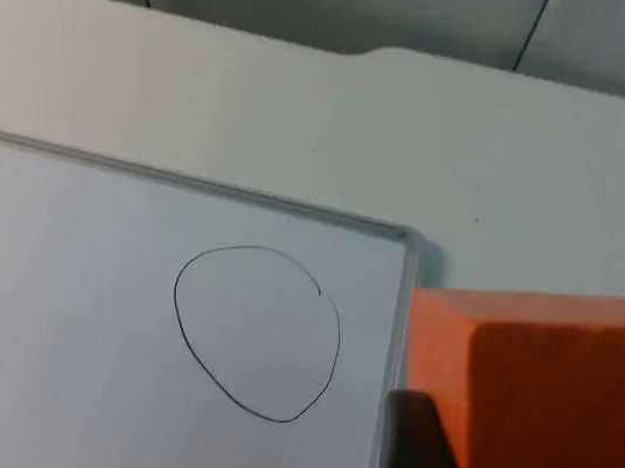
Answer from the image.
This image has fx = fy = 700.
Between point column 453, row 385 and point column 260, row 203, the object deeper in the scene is point column 260, row 203.
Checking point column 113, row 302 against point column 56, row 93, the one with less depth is point column 113, row 302.
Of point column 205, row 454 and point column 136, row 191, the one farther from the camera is point column 136, row 191.
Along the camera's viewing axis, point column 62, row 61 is 65.8 centimetres out.
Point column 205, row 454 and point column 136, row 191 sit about 22.5 centimetres from each other.
